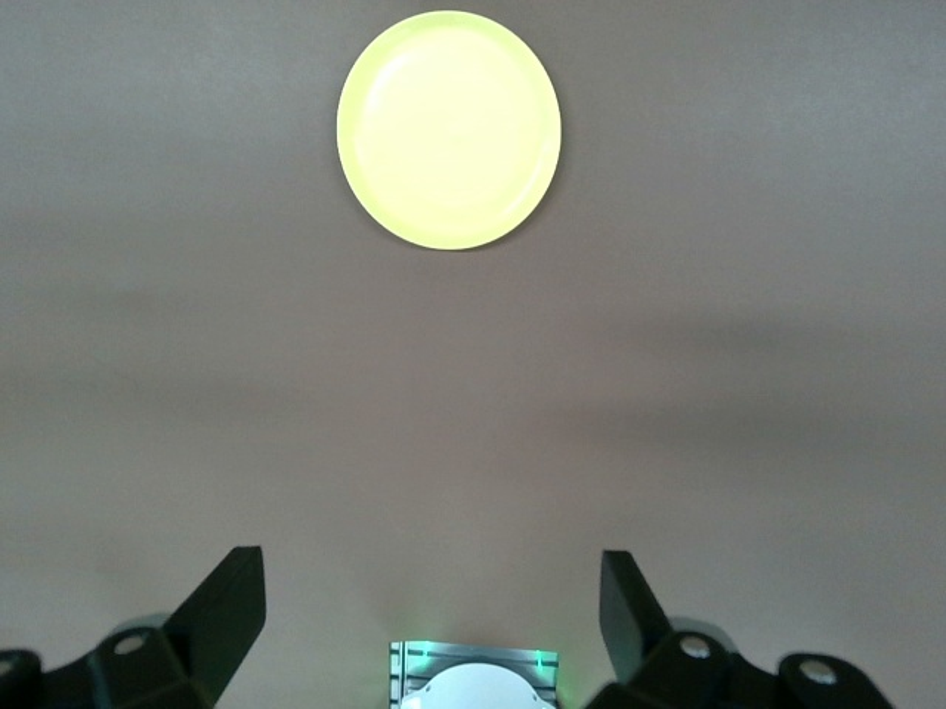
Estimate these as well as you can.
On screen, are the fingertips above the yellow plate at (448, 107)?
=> no
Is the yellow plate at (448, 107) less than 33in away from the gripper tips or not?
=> yes
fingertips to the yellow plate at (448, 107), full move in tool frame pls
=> left: 0.4in, up: 9.1in, forward: 13.4in
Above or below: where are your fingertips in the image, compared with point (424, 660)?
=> above
